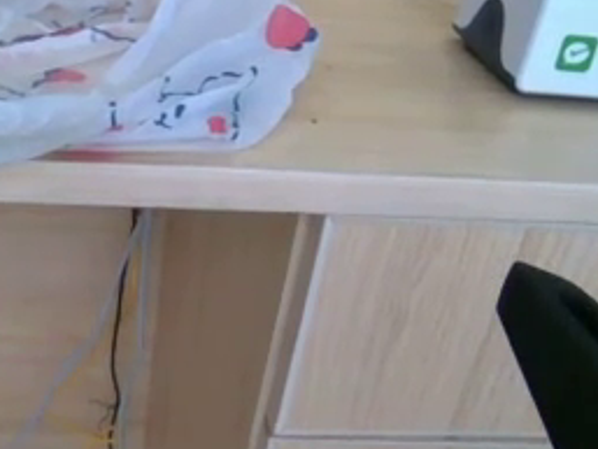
Between the point at (224, 431) and the point at (77, 257), what's closest to the camera? Answer: The point at (224, 431).
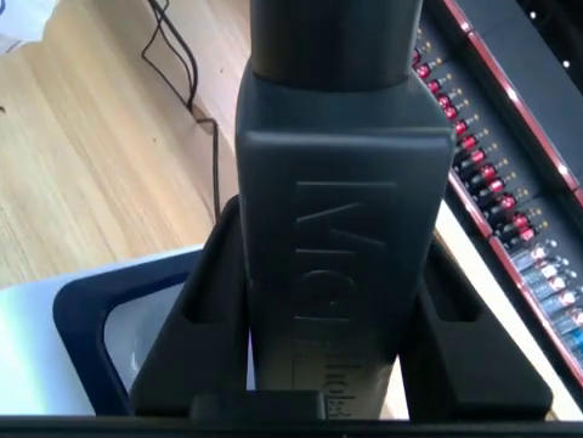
Between the scanner seen at (35, 341) and the point at (12, 28), what's closest to the camera? Answer: The scanner seen at (35, 341).
